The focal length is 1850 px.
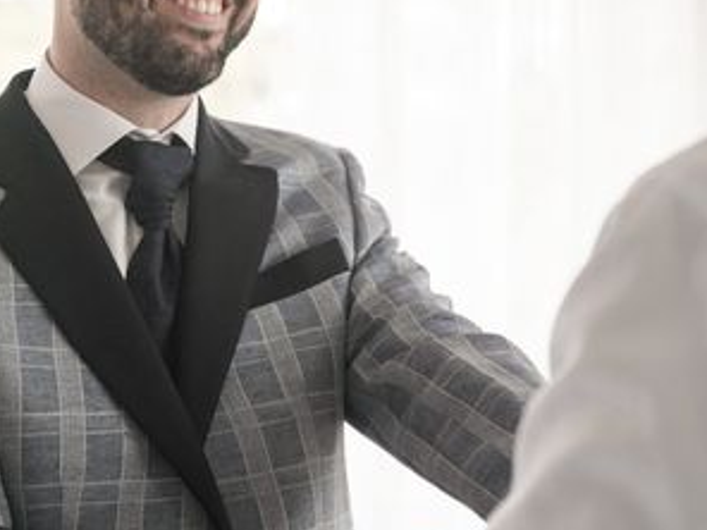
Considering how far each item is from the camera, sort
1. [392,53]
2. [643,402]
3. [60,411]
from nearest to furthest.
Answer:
1. [643,402]
2. [60,411]
3. [392,53]

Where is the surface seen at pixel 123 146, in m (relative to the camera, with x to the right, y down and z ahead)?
(-0.24, -0.12, 1.91)

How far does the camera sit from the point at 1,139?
73.8 inches

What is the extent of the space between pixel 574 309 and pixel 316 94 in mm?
2468

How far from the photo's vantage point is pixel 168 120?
6.47ft

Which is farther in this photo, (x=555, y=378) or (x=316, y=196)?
(x=316, y=196)

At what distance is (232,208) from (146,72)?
0.18 metres

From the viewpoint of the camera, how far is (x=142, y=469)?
175 centimetres

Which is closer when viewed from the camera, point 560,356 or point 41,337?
point 560,356

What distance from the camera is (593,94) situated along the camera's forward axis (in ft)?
11.3

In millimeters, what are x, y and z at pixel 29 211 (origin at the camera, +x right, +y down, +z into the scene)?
(-315, -53, 1813)

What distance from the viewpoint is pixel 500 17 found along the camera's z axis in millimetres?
3384

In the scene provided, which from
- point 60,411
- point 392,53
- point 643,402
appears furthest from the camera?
point 392,53

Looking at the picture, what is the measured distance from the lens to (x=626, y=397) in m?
0.83

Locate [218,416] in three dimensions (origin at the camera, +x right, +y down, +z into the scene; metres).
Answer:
(-0.13, 0.15, 1.80)

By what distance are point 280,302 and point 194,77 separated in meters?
0.27

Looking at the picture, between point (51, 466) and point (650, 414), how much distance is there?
3.26ft

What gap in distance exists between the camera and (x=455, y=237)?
3.37 metres

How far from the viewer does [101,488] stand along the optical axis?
1.73 m

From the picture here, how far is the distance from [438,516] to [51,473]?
1.73m

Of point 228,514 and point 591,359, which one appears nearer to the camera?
point 591,359

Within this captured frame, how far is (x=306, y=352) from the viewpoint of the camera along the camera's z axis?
1853mm

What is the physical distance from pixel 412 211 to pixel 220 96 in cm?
49
